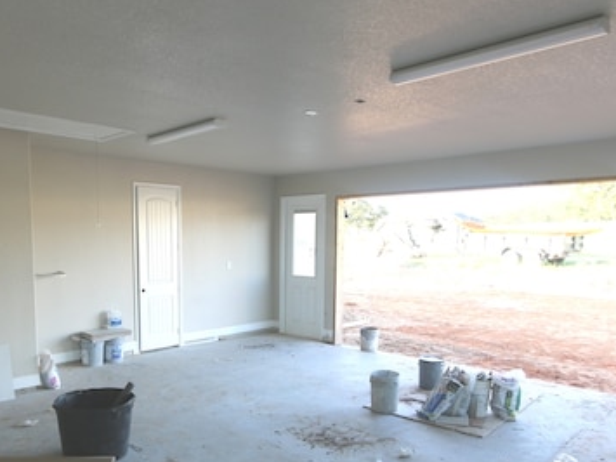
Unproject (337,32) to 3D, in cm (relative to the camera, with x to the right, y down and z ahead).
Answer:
(13, -101, 270)

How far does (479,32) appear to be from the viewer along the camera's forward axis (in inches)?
110

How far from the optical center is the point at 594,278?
1637 cm

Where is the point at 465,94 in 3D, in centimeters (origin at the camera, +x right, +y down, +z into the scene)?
(113, -98, 389)

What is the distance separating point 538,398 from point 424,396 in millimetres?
1209

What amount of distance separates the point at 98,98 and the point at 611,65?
11.4 feet

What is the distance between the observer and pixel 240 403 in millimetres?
4786

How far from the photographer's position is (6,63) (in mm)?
3005

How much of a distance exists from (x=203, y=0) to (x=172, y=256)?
5.37 m

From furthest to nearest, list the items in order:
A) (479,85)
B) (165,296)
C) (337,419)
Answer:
(165,296)
(337,419)
(479,85)

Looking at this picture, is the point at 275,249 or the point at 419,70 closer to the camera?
the point at 419,70

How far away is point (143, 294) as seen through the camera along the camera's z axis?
6843mm

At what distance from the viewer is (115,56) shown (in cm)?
295

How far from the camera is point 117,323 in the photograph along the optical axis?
6443 millimetres

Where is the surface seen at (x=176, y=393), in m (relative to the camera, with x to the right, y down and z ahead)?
(-1.42, 1.74, 5.02)

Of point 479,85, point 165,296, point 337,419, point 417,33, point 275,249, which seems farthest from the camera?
point 275,249

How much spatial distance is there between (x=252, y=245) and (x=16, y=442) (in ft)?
17.0

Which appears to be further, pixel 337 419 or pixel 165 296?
pixel 165 296

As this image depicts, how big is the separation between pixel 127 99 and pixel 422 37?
7.45ft

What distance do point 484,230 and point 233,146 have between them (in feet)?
51.0

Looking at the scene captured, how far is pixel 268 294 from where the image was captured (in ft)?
28.7

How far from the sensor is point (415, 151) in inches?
251

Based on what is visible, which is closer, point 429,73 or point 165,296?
point 429,73
